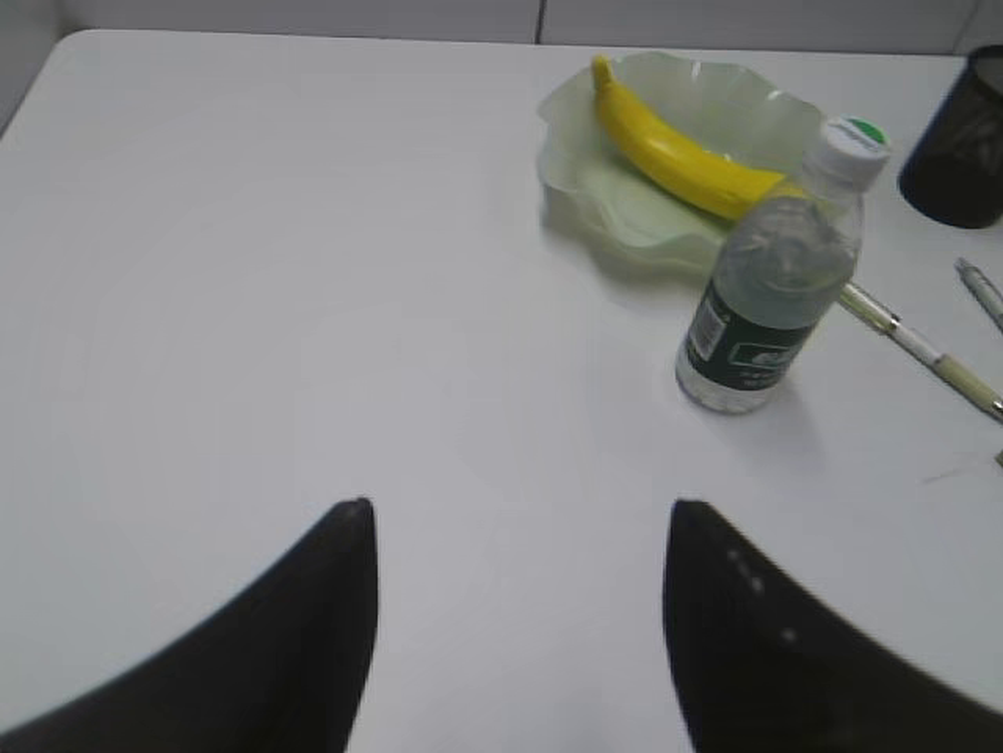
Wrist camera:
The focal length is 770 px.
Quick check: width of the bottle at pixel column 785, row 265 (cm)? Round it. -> 6
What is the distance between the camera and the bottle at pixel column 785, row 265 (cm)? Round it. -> 35
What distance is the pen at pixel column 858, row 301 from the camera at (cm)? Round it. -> 49
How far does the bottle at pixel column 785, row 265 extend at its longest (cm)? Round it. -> 17
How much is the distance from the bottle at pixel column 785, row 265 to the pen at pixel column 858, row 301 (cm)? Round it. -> 17
